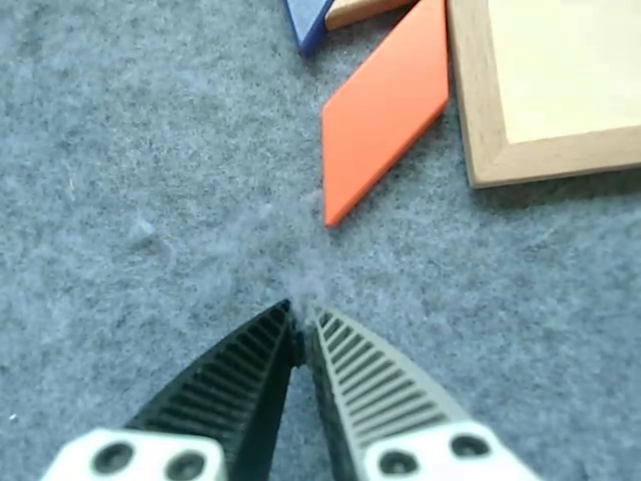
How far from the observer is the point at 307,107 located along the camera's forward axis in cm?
14.0

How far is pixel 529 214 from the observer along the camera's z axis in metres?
0.13

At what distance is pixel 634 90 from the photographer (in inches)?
4.87

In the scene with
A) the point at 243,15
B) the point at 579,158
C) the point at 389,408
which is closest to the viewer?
the point at 389,408

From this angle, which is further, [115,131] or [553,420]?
[115,131]

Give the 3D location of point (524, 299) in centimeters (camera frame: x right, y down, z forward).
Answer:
(5.7, 1.6, 12.7)

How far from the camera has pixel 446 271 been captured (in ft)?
0.43

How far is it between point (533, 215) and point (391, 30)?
0.07 meters

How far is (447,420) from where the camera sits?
0.08 m

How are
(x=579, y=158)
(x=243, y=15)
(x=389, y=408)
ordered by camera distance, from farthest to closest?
(x=243, y=15)
(x=579, y=158)
(x=389, y=408)

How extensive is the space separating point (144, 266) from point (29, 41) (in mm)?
88

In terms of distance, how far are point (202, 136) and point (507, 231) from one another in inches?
3.80

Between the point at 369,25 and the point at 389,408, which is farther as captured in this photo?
the point at 369,25

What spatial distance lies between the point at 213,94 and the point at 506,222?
0.10 metres

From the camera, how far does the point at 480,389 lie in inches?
5.00

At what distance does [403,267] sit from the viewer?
132mm

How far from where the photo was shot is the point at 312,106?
0.457 ft

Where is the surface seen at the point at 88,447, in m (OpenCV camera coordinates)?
(-0.037, 0.033, 0.072)

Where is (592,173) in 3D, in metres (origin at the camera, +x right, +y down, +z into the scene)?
(0.076, -0.019, 0.127)

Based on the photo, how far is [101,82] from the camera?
0.15 meters

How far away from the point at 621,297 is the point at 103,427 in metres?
0.16

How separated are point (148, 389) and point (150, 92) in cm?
9.4

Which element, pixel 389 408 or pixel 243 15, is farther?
pixel 243 15
